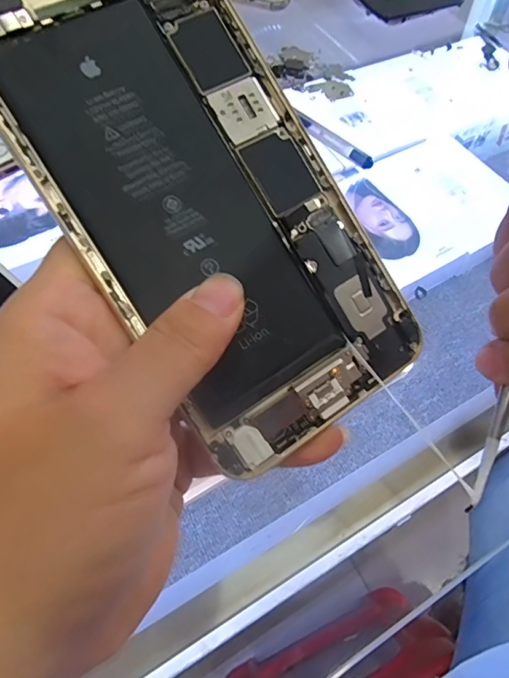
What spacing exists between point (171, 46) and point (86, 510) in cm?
12.8

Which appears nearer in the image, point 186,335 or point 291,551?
point 186,335

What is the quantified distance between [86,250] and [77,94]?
4.4cm

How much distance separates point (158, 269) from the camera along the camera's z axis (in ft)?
0.43

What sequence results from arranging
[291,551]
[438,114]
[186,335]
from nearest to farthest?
[186,335] < [291,551] < [438,114]

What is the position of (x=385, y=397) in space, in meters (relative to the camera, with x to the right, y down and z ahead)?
(0.137, 0.061, 0.467)

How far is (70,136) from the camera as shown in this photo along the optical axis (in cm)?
12.9

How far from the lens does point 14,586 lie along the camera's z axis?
0.08 m

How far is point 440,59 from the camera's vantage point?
2.089 ft

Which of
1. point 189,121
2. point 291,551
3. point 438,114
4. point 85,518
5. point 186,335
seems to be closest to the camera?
point 85,518

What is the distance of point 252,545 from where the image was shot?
166mm

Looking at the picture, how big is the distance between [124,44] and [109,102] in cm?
1.8

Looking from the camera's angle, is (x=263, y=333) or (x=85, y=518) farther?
(x=263, y=333)

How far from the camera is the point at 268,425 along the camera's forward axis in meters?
0.13

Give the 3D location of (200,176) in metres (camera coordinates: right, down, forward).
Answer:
(-0.015, -0.048, 0.136)

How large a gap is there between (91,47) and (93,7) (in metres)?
0.01

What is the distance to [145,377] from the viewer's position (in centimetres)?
10.4

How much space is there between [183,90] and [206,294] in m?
0.06

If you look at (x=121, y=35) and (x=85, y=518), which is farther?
(x=121, y=35)

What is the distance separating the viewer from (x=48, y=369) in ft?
0.35

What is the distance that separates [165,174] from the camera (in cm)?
13.4

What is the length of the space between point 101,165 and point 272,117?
0.05 metres

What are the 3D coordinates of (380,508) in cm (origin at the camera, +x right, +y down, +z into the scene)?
(4.7, 6.2, 16.6)
